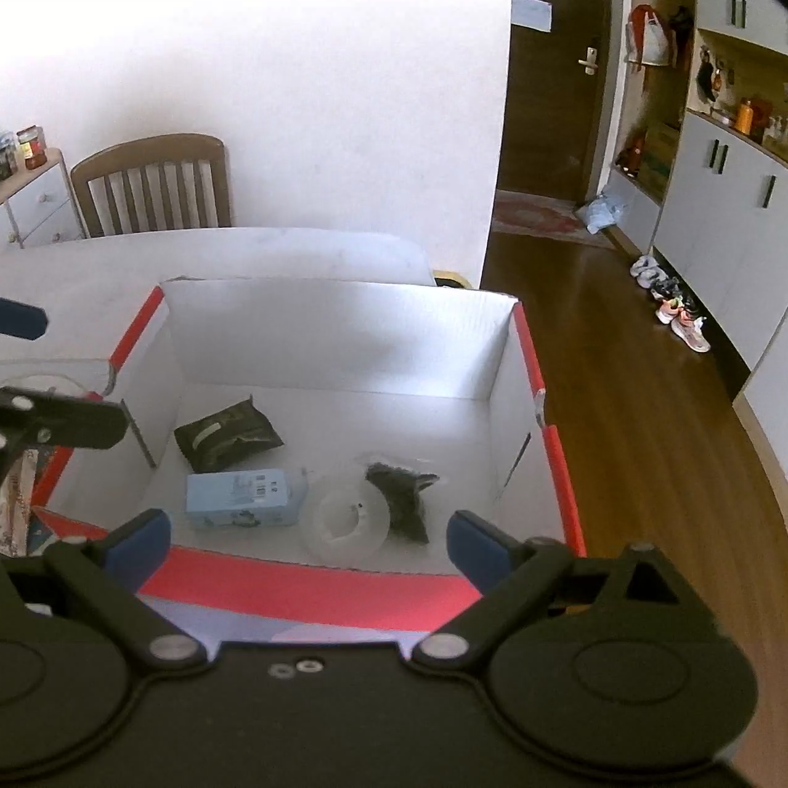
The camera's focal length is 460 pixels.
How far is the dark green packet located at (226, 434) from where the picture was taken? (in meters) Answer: Approx. 0.354 meters.
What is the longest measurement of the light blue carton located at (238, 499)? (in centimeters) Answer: Approx. 8.2 centimeters.
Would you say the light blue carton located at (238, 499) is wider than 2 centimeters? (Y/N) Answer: Y.
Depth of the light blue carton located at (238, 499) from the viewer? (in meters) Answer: Approx. 0.295 meters.
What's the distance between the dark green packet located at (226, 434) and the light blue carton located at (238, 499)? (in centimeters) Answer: Approx. 7.4 centimeters.
